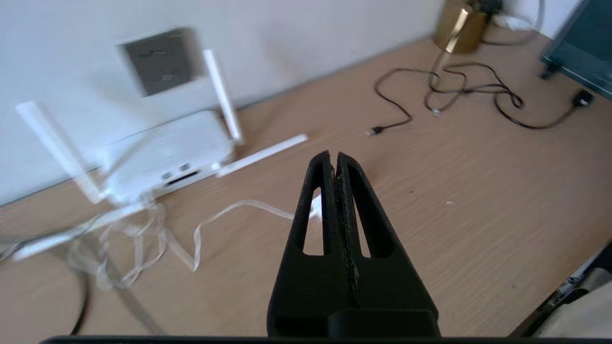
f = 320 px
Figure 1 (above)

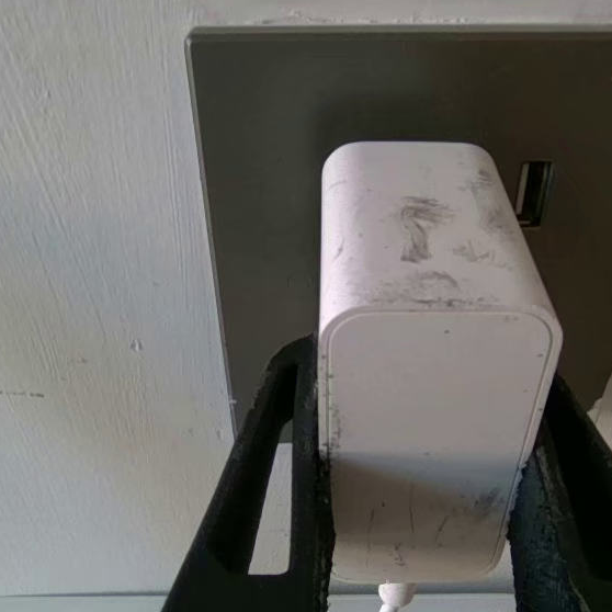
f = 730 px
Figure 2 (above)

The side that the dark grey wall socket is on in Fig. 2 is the right.
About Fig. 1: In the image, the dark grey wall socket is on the left.
